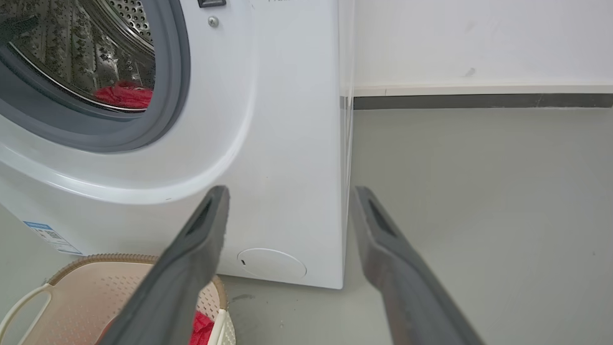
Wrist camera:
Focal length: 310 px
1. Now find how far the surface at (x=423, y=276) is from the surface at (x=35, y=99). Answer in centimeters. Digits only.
52.1
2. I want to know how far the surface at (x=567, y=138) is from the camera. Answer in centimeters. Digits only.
76.1
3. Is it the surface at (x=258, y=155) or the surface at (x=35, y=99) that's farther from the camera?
surface at (x=35, y=99)
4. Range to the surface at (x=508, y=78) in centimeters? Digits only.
81.5
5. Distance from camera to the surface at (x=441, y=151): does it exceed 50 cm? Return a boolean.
True
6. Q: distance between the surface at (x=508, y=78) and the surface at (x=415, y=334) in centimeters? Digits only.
94.2
